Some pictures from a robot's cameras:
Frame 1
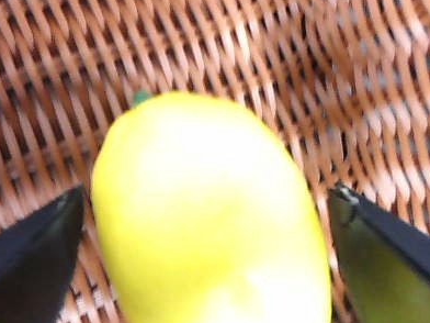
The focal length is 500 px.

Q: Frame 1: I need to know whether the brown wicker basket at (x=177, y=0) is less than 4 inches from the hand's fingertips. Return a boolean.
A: True
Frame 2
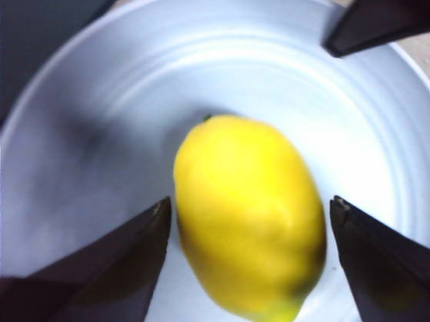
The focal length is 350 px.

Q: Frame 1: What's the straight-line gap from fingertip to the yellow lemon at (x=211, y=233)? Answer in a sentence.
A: The distance from the fingertips to the yellow lemon at (x=211, y=233) is 0.5 inches.
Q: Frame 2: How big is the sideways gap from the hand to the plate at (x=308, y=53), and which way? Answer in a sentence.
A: For the fingers to line up with the plate at (x=308, y=53), the hand should shift 1.2 inches right.
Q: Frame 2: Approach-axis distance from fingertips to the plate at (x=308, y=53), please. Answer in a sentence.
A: The plate at (x=308, y=53) lies ahead of the gripper tips, along the gripper axis, by 3.7 inches.
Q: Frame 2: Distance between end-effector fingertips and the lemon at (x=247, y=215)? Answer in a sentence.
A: Measured from the fingertips, the lemon at (x=247, y=215) is 0.5 inches away.
